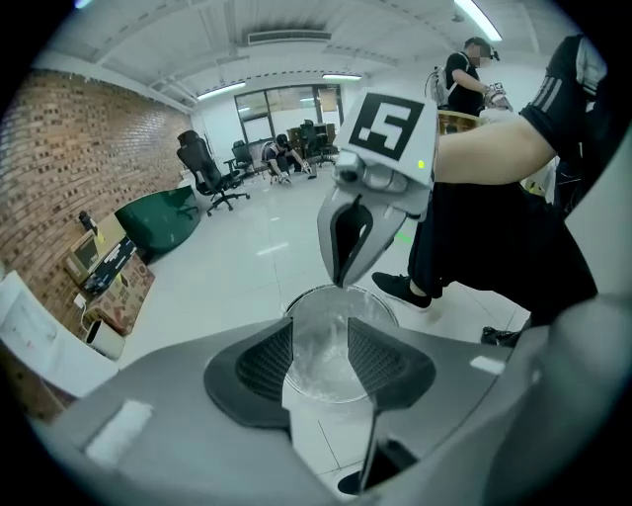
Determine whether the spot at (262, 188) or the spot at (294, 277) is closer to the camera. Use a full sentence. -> Looking at the spot at (262, 188) and the spot at (294, 277), what sits nearer the lens is the spot at (294, 277).
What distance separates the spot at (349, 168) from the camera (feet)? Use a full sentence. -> The distance from the camera to the spot at (349, 168) is 0.4 feet.
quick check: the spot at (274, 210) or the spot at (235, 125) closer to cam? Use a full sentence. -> Of the spot at (274, 210) and the spot at (235, 125), the one in front from the camera's view is the spot at (274, 210).
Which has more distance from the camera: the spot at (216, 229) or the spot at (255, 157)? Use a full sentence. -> Of the pair the spot at (255, 157) and the spot at (216, 229), the one farther out is the spot at (255, 157).
